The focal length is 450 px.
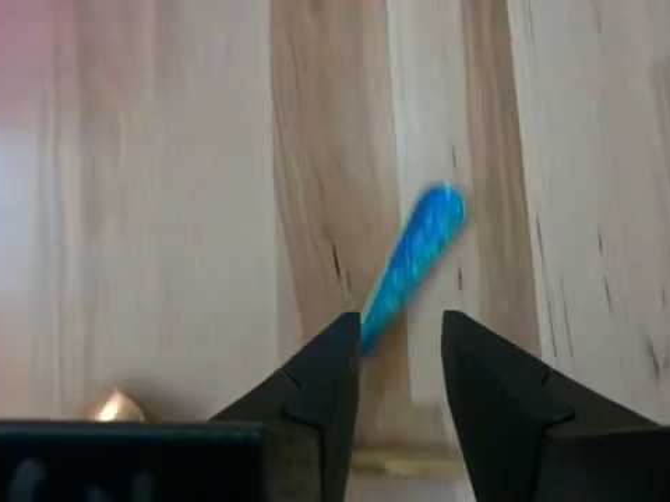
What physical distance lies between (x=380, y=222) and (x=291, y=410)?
10.3 cm

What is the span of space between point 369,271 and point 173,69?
105mm

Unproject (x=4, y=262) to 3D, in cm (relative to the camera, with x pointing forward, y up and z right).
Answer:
(17.1, -0.4, -11.9)

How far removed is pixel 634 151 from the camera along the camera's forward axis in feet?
0.489

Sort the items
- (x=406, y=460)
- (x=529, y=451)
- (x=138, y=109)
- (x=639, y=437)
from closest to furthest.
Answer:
(x=639, y=437), (x=529, y=451), (x=406, y=460), (x=138, y=109)

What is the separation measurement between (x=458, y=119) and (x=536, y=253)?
5.4 centimetres

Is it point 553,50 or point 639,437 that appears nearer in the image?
point 639,437

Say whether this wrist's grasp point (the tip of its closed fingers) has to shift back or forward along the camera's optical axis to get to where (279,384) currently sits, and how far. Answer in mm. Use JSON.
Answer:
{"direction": "back", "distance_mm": 39}

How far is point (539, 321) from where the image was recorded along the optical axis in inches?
5.75

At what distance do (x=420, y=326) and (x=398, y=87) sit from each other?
3.37 inches

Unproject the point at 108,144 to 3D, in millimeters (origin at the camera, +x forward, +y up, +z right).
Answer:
(172, 39, -83)

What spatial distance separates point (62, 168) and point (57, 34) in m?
0.053

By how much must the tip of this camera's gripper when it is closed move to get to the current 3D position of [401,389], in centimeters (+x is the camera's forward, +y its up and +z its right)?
(4.0, -2.6, 0.4)

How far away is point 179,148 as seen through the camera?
0.552 ft

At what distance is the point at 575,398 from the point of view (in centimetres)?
6.2

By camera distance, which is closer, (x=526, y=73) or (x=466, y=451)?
(x=466, y=451)

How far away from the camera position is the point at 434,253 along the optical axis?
15.1 centimetres

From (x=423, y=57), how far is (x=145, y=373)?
0.148 meters

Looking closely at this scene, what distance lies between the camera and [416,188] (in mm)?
156

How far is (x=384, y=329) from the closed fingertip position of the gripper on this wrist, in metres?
0.044

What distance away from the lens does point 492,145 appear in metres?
0.155

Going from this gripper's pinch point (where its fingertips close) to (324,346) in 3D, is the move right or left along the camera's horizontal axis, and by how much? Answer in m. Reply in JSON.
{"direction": "left", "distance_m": 0.020}

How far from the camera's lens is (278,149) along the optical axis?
6.45 inches

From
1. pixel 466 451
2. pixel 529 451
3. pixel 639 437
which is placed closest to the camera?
pixel 639 437

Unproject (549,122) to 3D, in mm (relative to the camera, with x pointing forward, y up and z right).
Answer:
(154, 45, 75)

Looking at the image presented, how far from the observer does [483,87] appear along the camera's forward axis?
0.518ft

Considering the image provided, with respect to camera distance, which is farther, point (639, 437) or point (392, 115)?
point (392, 115)
